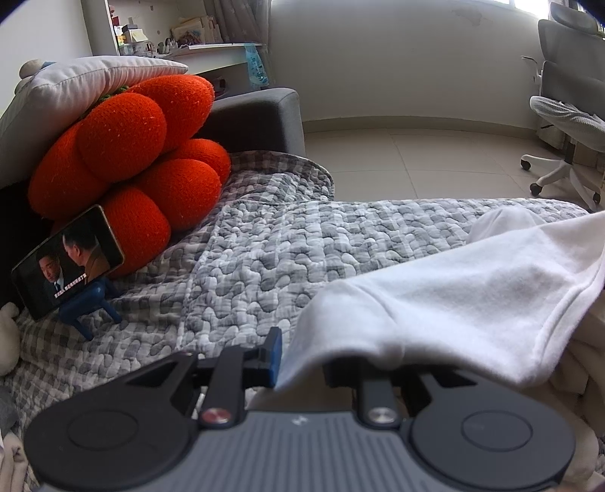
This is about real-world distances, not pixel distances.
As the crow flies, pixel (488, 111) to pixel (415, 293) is 217.1 cm.
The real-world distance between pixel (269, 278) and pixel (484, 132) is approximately 210.7 cm.
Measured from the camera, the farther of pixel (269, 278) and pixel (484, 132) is pixel (484, 132).
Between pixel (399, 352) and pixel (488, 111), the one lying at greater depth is pixel (488, 111).
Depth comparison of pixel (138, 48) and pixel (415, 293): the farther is pixel (138, 48).
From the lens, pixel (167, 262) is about 33.5 cm away.
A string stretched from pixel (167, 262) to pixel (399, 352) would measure 32.3 cm.
